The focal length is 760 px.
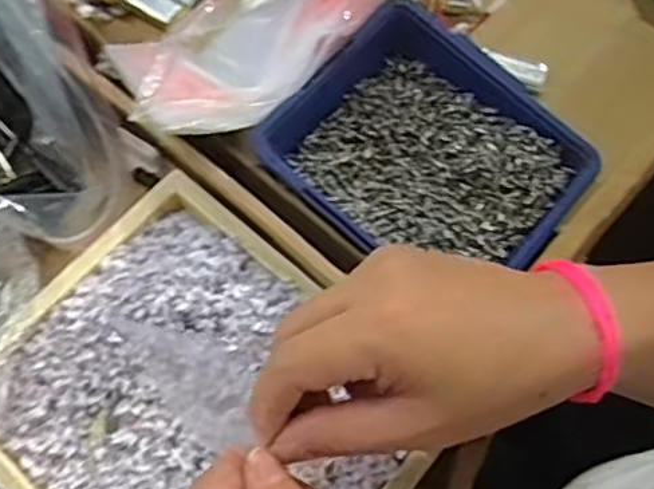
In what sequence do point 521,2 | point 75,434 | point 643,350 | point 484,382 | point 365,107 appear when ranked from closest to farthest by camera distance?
point 484,382 → point 643,350 → point 75,434 → point 365,107 → point 521,2

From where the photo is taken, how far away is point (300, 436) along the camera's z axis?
0.28m

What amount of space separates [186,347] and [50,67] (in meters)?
0.16

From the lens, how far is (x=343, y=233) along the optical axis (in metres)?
0.37

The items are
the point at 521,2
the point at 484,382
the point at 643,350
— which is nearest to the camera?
the point at 484,382

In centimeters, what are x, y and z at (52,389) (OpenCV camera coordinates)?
(-13.2, 7.0, 36.5)

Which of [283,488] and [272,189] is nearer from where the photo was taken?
[283,488]

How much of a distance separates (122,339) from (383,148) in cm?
16.7

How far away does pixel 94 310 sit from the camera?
1.226 feet

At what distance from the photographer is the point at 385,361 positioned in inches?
9.99

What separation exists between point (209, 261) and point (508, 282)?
0.16 m

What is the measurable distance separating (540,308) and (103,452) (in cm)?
21.5

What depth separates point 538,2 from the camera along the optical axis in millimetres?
502

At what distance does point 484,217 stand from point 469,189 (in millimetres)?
18

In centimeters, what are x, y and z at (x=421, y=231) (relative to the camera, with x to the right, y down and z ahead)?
(4.7, -0.7, 38.2)

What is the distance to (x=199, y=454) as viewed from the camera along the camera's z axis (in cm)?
36.1

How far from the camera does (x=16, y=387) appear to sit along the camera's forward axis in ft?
1.20

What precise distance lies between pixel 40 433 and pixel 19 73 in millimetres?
182

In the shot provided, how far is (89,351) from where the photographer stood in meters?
0.37

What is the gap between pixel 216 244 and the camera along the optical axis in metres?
0.39

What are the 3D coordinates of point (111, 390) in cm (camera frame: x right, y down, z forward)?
(-10.5, 7.1, 37.1)

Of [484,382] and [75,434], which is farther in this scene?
[75,434]

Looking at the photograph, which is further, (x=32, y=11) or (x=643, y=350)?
(x=32, y=11)
